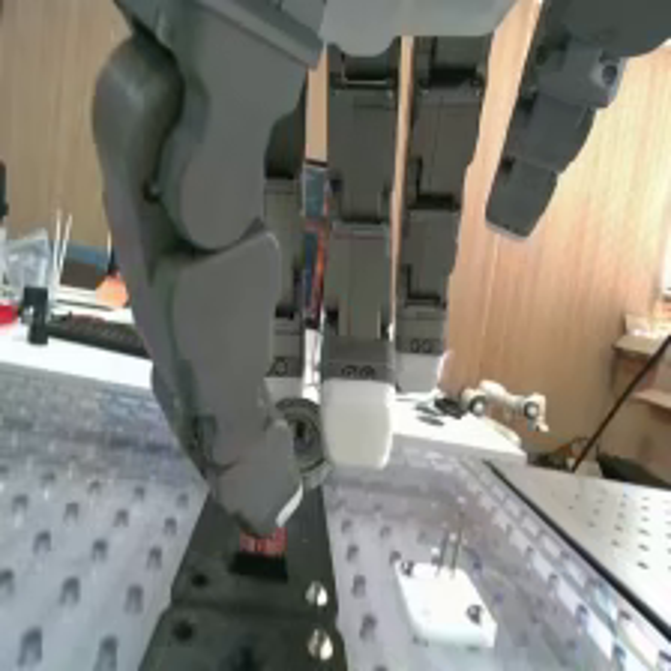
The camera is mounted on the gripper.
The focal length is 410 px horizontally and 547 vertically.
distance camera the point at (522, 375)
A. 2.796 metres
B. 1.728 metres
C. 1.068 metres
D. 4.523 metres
A. 2.796 metres
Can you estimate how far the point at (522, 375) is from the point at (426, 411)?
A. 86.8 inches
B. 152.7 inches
A. 86.8 inches
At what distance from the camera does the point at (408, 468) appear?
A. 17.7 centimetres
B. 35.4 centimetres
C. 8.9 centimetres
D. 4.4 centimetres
B. 35.4 centimetres
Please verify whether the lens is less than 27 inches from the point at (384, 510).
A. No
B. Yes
B. Yes
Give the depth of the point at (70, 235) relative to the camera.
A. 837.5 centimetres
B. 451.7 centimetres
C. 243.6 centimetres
C. 243.6 centimetres
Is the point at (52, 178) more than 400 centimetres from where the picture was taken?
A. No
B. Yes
A. No
